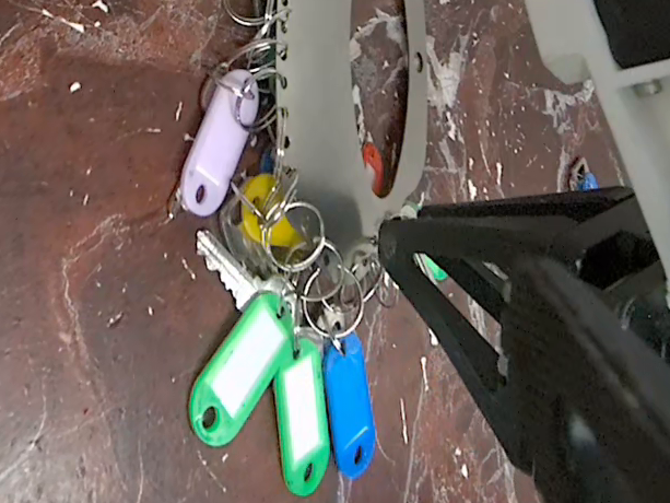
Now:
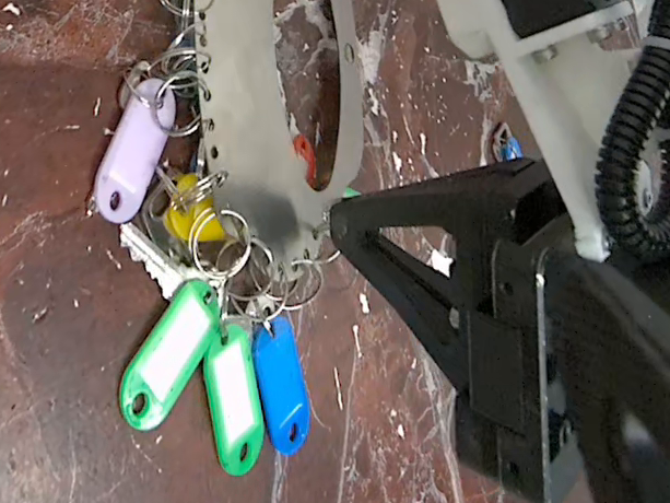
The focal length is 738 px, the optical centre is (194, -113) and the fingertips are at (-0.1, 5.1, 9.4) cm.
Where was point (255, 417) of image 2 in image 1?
[321, 437]
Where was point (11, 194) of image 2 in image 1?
[92, 193]
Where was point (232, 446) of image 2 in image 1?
[297, 466]
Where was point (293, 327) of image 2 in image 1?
[363, 349]
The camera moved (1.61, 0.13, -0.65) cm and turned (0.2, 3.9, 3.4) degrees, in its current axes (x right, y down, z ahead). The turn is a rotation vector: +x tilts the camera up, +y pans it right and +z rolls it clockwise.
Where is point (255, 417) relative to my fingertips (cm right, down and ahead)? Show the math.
Same point in image 1: (321, 437)
Lens distortion: small
Corrected for the turn = (321, 437) rotated by (-0.2, -3.9, -3.4) degrees = (302, 428)
Parallax in x = 302 − 255 = 47 px
Pixels from centre = 302 − 194 = 108 px
Depth = (focal length × move right − pixels from centre × move ahead) ÷ parallax = (738 × 1.61 − 108 × (-0.65)) ÷ 47 = (1188.18 − (-70.2)) ÷ 47 = 1258.38 ÷ 47 = 26.8 cm
Right of the camera ≈ 2.2 cm
Down from the camera ≈ 18.0 cm
From the fingertips = (right, down, depth) − fingertips = (2.2, 18.0, 26.8) − (-0.1, 5.1, 9.4) = (2.3, 12.9, 17.4) cm
Is that point where the fingertips would close? no
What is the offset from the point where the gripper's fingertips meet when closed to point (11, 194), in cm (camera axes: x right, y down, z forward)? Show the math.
Same point in image 1: (92, 193)
Lens distortion: small
Corrected for the turn = (92, 193) rotated by (-0.2, -3.9, -3.4) degrees = (59, 206)
Parallax in x = 59 − 11 = 48 px
Pixels from centre = 59 − 194 = -135 px
Depth = (focal length × move right − pixels from centre × move ahead) ÷ parallax = (738 × 1.61 − (-135) × (-0.65)) ÷ 48 = (1188.18 − 87.75) ÷ 48 = 1100.43 ÷ 48 = 22.9 cm
Right of the camera ≈ -5.7 cm
Down from the camera ≈ 8.9 cm
From the fingertips = (right, down, depth) − fingertips = (-5.7, 8.9, 22.9) − (-0.1, 5.1, 9.4) = (-5.6, 3.8, 13.5) cm
Is that point where the fingertips would close? no
